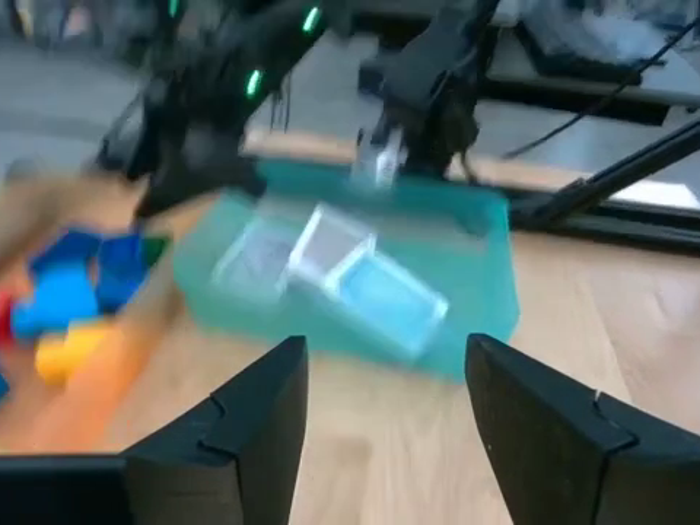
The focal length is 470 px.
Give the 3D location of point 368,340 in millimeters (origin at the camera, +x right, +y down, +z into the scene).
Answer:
(13, 57, 347)

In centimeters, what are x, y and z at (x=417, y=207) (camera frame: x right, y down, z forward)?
(6.8, -5.5, 47.6)

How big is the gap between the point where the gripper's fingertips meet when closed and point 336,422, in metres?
0.223

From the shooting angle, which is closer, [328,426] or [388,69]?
[328,426]

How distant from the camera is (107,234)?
1.356 ft

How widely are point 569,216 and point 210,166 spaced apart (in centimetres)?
37.4

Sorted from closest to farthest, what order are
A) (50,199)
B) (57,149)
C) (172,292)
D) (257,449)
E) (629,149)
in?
(257,449)
(172,292)
(50,199)
(629,149)
(57,149)

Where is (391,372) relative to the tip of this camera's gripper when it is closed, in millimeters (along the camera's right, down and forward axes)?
(23, 61, 240)

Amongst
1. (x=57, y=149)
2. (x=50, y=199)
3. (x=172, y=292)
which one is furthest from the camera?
(x=57, y=149)

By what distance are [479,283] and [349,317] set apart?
15.1 centimetres

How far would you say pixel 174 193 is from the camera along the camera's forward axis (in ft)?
1.111

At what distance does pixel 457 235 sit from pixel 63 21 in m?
4.073

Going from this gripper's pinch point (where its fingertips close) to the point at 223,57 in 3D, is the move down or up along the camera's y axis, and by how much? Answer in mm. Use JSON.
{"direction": "up", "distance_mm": 158}

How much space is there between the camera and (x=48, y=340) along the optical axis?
0.323 meters

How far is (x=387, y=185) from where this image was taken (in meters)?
0.468

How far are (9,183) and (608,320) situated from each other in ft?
1.781

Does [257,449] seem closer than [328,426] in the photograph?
Yes

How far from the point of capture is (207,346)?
358 millimetres

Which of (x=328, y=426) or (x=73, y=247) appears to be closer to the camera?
(x=328, y=426)

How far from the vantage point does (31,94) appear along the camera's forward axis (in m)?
2.925

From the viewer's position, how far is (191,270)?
351 millimetres

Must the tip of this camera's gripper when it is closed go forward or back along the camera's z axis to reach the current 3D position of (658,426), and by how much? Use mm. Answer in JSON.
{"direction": "back", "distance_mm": 46}

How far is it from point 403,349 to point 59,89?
3.491m

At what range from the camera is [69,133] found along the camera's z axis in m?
2.524

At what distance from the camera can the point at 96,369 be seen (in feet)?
0.901

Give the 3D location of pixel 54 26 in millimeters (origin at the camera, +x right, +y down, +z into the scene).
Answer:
(-2189, -1746, 3437)

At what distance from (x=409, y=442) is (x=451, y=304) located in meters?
0.142
